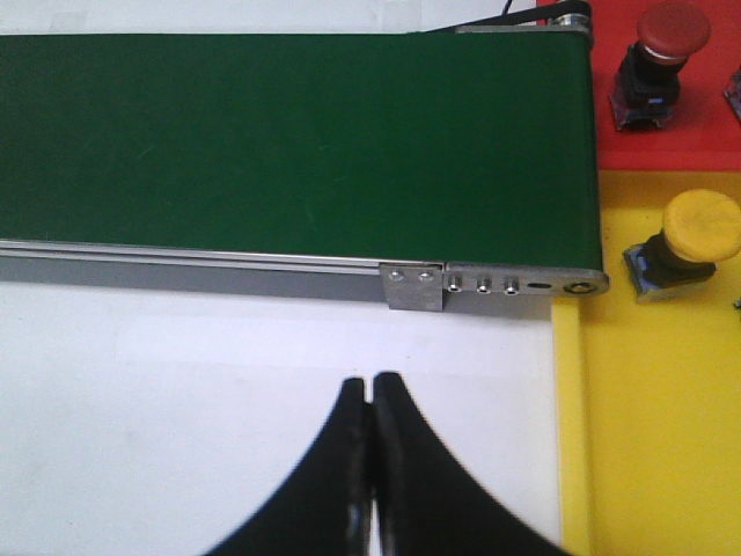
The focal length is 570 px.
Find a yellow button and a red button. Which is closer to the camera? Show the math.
Yellow button: at (701, 217), depth ≈ 27.7 cm
Red button: at (673, 28), depth ≈ 31.9 cm
Comparison: 27.7 < 31.9
Answer: yellow button
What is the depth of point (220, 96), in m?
0.349
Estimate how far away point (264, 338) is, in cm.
36.3
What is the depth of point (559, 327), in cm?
31.4
